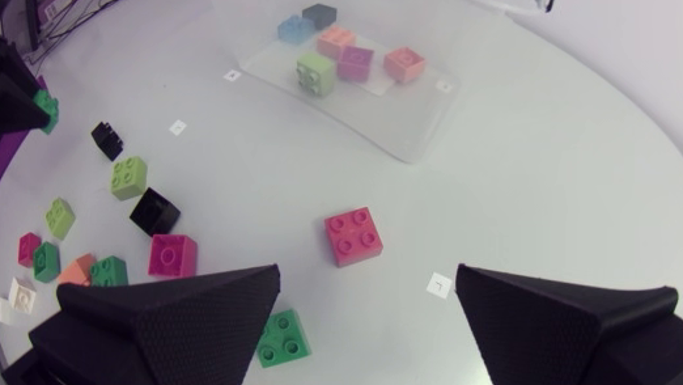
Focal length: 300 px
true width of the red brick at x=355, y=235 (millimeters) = 33
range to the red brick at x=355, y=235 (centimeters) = 20
